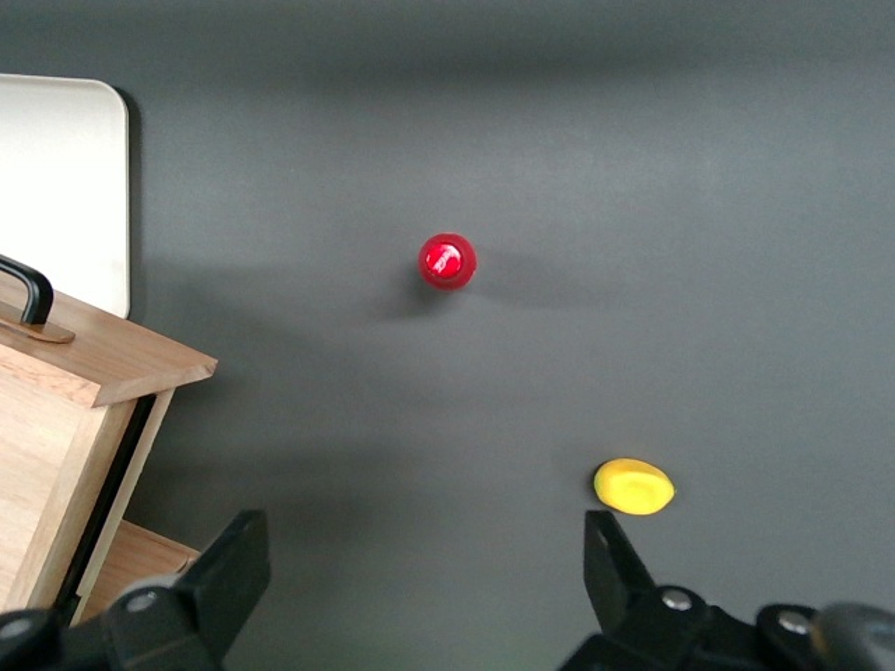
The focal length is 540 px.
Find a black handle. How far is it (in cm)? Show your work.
Location: (38, 304)
Edges: (20, 263), (44, 323)
Span in the image = √((44 − 20)² + (323 − 263)²) = 65 px
Real span ≈ 3.7 cm
Depth = focal length × real span / span in the image = 540 × 3.7 / 65 = 30.7 cm
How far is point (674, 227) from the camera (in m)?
0.588
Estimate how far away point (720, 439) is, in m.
0.616
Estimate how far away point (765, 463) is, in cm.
61.9
